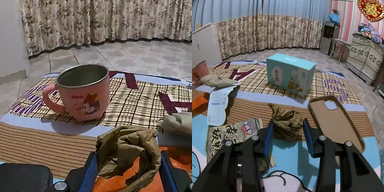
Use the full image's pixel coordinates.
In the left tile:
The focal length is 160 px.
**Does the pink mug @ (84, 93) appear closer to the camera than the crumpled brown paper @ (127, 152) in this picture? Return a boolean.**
False

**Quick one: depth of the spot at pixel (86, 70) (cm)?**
Estimated at 26.8 centimeters.

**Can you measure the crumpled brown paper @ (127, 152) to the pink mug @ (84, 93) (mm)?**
About 117 millimeters.

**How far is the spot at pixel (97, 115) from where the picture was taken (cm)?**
The spot at pixel (97, 115) sits about 24.2 centimeters away.

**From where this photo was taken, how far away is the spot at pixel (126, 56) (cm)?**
Roughly 184.8 centimeters.

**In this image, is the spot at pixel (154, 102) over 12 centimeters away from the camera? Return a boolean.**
True

